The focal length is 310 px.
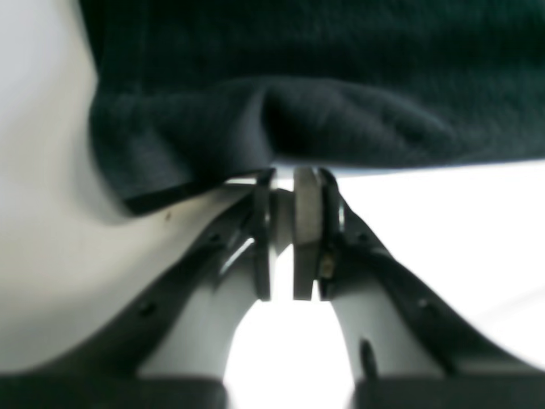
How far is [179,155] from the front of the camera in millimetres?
116

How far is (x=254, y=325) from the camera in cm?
11.4

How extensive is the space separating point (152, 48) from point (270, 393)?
141 mm

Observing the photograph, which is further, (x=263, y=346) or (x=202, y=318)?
(x=263, y=346)

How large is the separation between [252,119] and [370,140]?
0.04 metres

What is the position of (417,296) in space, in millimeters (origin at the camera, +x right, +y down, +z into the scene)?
(30, 19, 62)

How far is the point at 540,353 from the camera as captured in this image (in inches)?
4.01

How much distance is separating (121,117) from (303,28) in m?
0.08

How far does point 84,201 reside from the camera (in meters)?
0.13

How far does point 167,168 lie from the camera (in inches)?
4.57

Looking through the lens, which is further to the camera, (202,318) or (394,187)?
(394,187)

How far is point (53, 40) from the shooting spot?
136 millimetres

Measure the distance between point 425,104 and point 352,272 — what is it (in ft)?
0.26

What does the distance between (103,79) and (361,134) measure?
10.7 cm

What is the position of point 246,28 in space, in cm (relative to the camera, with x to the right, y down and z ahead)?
(-1.0, -7.2, 12.7)

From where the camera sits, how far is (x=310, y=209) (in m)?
0.10

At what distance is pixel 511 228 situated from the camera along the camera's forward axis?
4.32 inches

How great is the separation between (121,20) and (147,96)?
0.04 m

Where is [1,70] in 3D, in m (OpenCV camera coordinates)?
(-0.115, -0.057, 0.138)

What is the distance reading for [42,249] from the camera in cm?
12.6

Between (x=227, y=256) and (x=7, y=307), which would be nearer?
(x=227, y=256)
